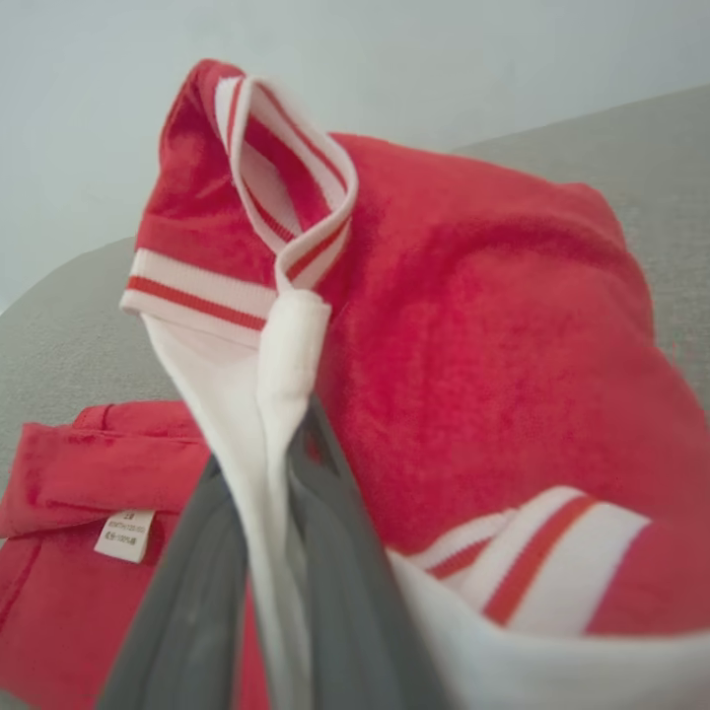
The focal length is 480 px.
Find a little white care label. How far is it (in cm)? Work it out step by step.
Position in the image: (124, 533)
Edge pixels: (117, 557), (131, 510)
Span in the image = √((131 − 117)² + (557 − 510)²) = 49 px
Physical span ≈ 1.8 cm
Depth = focal length × physical span ÷ span in the image = 480 × 1.8 ÷ 49 = 17.6 cm
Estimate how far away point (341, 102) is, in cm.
53.6
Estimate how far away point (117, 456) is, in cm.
20.3
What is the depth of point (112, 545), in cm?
19.1
